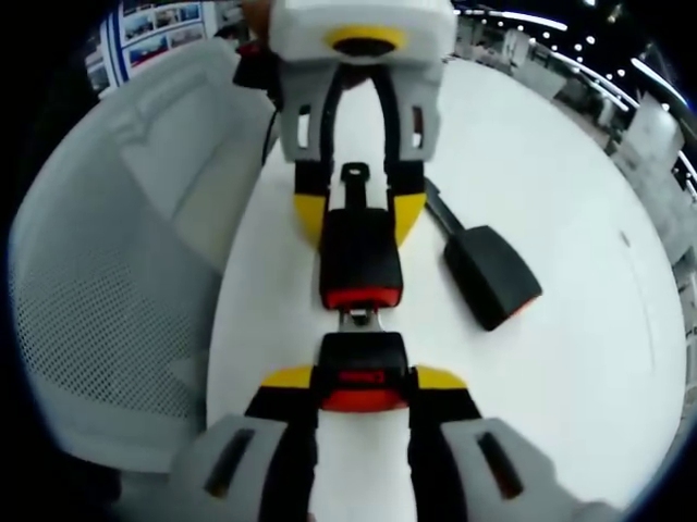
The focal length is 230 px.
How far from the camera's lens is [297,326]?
14.7 cm

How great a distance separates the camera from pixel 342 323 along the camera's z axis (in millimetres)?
135

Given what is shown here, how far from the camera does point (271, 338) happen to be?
0.143 metres

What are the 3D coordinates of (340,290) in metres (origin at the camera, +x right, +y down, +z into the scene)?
(-0.009, 0.013, 0.126)

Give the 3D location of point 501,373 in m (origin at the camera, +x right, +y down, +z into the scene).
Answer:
(0.102, 0.075, 0.126)

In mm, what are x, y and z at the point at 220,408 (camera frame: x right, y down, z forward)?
(-93, 97, 115)

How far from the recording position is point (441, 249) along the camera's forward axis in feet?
0.579

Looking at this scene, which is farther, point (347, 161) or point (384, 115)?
point (347, 161)

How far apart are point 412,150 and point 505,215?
14.5 cm

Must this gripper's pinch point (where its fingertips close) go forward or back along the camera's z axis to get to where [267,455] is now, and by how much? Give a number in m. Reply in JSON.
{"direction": "back", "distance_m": 0.083}

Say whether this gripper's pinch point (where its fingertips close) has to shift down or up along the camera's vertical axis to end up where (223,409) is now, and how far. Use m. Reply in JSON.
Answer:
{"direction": "down", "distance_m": 0.035}

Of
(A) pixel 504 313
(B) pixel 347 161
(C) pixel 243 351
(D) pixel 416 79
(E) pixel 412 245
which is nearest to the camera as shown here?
(D) pixel 416 79

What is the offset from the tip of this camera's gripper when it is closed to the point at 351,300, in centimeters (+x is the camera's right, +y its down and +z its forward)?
(-0.7, -4.2, 0.8)

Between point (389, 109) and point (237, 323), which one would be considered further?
point (237, 323)

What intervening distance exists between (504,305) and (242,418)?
14.4 cm

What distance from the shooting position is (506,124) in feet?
1.093

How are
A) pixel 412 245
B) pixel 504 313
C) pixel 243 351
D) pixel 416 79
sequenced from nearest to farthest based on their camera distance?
pixel 416 79, pixel 504 313, pixel 243 351, pixel 412 245

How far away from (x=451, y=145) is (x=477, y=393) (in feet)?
0.946

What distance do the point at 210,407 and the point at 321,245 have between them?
142 mm

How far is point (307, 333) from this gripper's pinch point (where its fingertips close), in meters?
0.044

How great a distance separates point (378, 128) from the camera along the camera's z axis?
27.6cm

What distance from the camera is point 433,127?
112 millimetres

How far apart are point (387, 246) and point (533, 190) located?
24.3cm

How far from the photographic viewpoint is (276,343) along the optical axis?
141 mm

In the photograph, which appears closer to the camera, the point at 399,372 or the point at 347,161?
the point at 399,372

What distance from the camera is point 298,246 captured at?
0.179 metres

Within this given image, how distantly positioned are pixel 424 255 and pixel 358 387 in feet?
0.366
